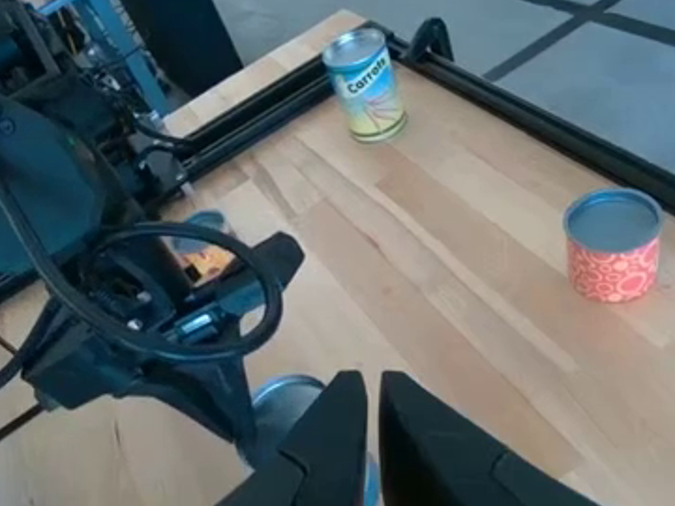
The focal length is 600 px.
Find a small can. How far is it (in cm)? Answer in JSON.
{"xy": [359, 66], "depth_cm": 61.2}
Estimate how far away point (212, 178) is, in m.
0.744
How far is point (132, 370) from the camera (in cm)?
30.0
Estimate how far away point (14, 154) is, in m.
0.236
